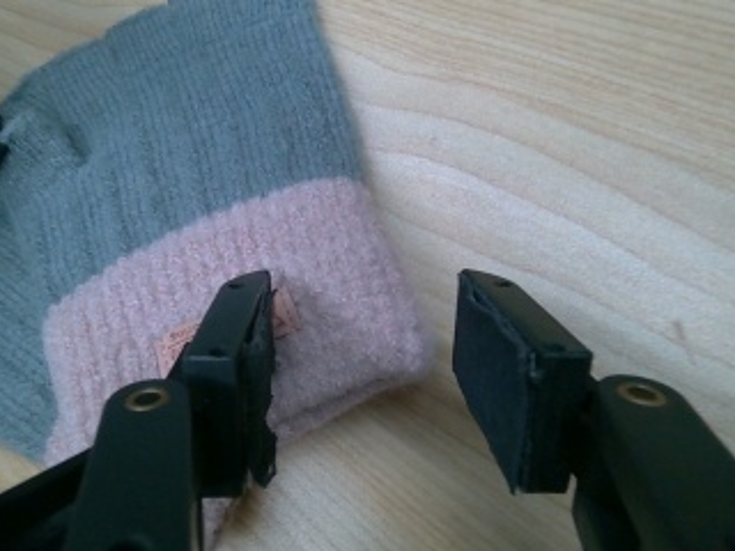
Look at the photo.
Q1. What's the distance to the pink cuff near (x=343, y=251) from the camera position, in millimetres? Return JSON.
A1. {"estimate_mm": 115}

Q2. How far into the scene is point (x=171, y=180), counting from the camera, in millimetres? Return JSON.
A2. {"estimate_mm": 143}

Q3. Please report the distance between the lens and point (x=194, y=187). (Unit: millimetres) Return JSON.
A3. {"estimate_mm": 142}

